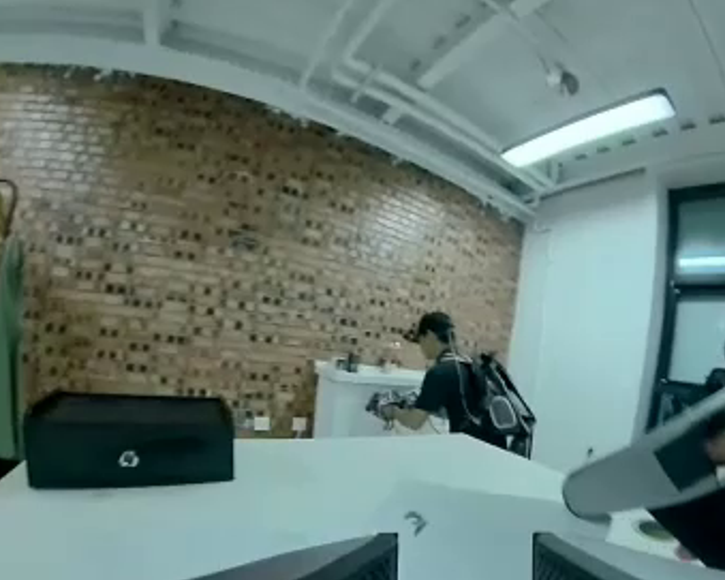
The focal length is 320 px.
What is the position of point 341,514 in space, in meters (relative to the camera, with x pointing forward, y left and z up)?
(0.289, 0.035, -0.228)

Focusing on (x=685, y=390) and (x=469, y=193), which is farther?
(x=469, y=193)

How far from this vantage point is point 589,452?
1.79m

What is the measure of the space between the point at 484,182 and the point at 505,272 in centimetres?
85.6

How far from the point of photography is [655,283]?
1732mm

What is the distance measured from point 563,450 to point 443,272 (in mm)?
1800

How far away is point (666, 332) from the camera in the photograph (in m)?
1.71

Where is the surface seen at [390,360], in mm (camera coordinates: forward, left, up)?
(2380, -195, -518)

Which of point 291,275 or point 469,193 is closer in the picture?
point 291,275

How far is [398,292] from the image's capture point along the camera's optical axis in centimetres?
246.3

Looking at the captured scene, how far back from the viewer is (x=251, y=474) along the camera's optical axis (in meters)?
0.38

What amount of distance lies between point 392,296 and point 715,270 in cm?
246.9

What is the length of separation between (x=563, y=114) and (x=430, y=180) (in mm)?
1150

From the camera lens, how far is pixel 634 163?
1977mm

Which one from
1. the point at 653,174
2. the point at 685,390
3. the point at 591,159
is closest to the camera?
the point at 685,390

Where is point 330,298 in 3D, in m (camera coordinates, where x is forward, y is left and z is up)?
(2.268, 0.216, -0.055)

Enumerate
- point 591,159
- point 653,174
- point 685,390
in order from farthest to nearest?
1. point 591,159
2. point 653,174
3. point 685,390

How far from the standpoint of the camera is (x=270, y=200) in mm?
2191

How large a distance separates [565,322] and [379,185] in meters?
1.86

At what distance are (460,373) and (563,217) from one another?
219.8 cm

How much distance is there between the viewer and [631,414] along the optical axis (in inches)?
62.57

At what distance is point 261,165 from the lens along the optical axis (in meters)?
2.19

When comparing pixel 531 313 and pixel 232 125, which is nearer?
pixel 232 125
